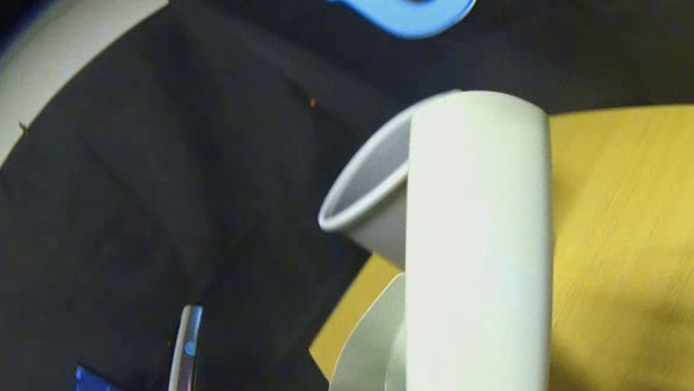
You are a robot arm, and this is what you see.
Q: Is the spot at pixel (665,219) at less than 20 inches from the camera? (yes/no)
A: Yes
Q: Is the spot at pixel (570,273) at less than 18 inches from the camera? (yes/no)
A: Yes
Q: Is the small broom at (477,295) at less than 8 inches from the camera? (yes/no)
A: Yes
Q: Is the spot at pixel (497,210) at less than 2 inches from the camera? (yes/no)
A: No
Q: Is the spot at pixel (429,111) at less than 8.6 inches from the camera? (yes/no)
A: Yes
